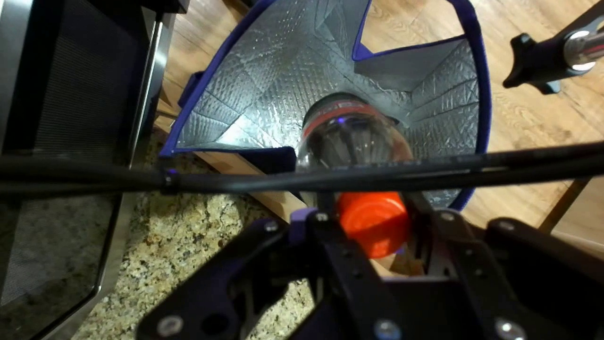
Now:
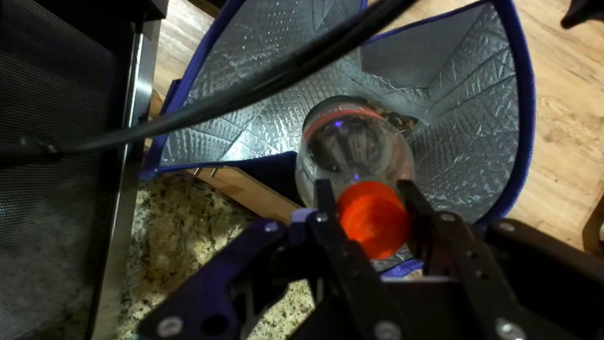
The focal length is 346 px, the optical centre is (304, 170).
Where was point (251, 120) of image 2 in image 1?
[248, 106]
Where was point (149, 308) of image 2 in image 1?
[146, 269]
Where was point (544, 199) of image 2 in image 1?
[505, 200]
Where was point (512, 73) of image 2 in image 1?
[477, 100]
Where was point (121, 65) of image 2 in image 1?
[140, 47]
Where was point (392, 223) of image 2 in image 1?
moved
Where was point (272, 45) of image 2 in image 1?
[277, 44]
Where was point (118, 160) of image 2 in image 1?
[131, 135]
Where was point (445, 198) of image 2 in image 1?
hidden
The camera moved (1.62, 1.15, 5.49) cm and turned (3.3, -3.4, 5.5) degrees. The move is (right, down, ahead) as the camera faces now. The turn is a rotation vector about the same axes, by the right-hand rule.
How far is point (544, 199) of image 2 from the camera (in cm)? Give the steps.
Same point in image 1: (505, 200)
Lens distortion: small
With the camera's turn undone = (505, 200) rotated by (-3.3, 3.4, -5.5) degrees = (538, 200)
Shift in x = 538 - 544 = -6 px, too small to triangulate
Depth by eye ≈ 131.1 cm
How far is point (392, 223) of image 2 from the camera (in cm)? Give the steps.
Same point in image 1: it moved, so can't triangulate
Depth by eye ≈ 13.8 cm
